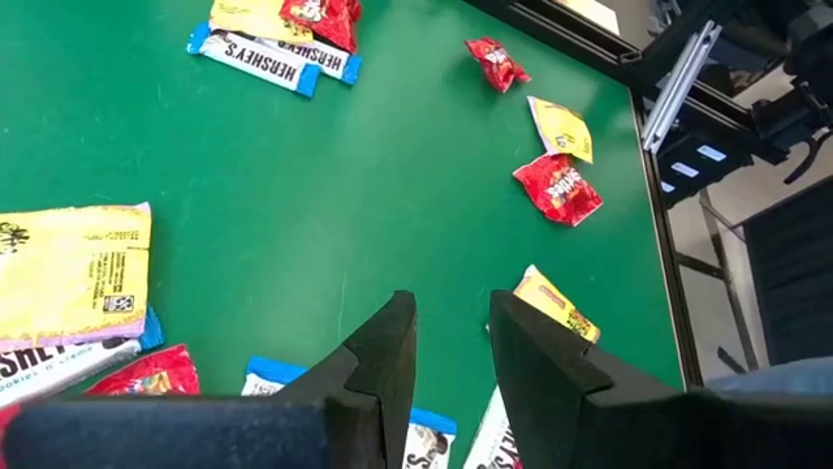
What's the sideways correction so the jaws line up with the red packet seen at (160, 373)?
left: 137 millimeters
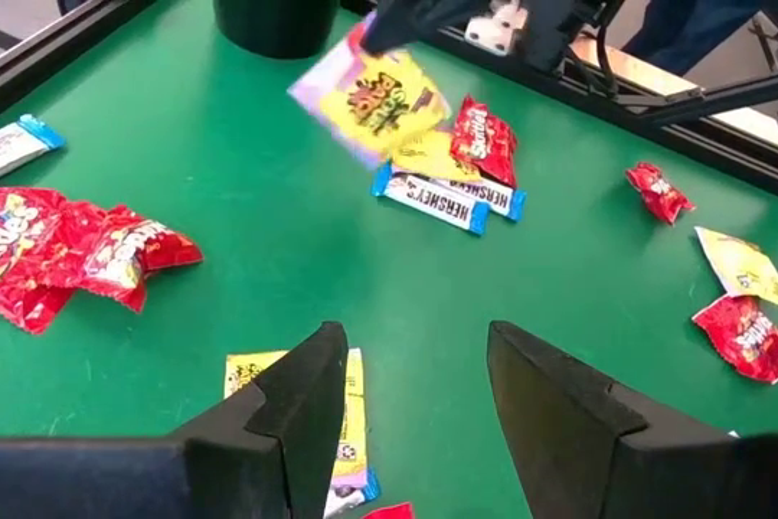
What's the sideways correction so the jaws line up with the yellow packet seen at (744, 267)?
right: 315 millimeters
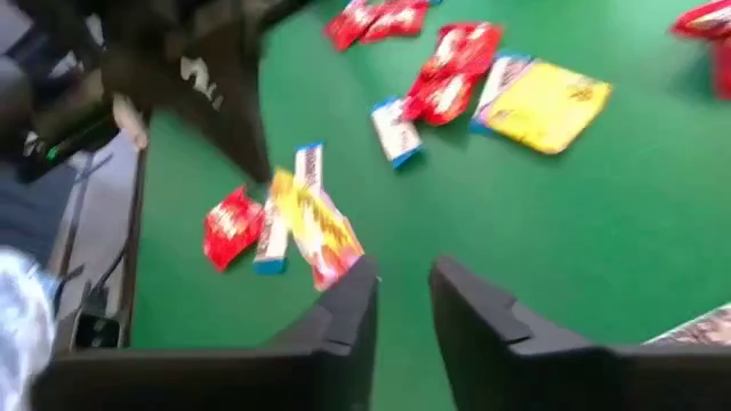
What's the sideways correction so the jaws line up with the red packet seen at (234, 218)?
left: 153 millimeters
